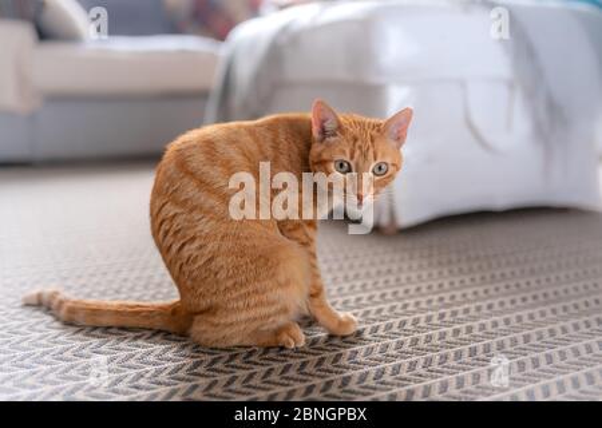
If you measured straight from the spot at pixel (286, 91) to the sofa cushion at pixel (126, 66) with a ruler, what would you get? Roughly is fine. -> approximately 1.0 m
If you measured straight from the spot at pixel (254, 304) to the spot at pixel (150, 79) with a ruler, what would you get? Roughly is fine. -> approximately 2.0 m
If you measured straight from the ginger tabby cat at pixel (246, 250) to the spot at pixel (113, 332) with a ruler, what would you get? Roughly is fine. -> approximately 0.2 m
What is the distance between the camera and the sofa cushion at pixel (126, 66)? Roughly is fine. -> approximately 3.1 m
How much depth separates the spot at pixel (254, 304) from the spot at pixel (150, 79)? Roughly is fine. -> approximately 1.8 m
